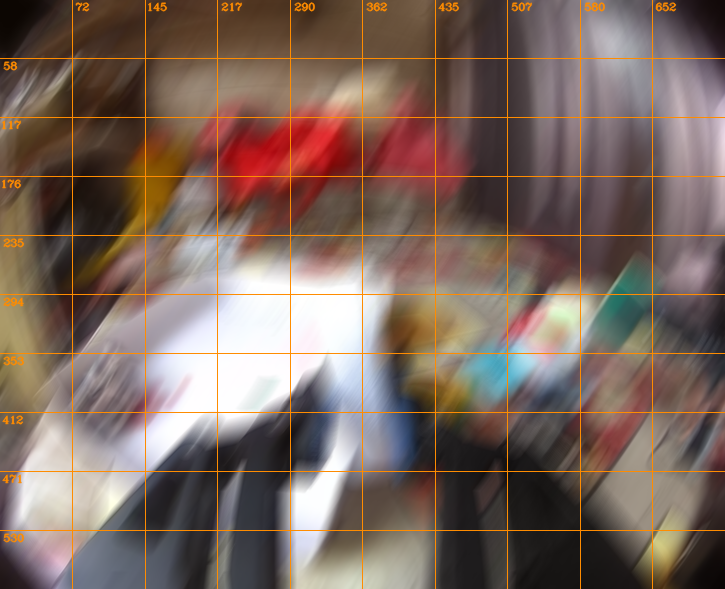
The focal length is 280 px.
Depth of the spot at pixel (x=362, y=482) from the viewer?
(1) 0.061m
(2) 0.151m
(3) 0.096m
2
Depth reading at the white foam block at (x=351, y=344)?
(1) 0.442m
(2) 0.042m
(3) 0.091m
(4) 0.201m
3
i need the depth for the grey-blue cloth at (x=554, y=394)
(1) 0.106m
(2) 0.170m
2
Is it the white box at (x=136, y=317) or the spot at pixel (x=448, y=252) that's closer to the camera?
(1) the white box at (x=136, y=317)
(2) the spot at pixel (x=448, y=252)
1
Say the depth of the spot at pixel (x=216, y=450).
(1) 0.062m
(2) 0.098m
1
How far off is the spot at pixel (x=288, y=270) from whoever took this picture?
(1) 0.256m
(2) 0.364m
2
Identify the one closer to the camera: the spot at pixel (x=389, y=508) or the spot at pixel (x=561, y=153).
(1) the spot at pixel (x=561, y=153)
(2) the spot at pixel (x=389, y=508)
2
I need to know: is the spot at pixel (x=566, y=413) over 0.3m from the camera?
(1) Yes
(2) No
2
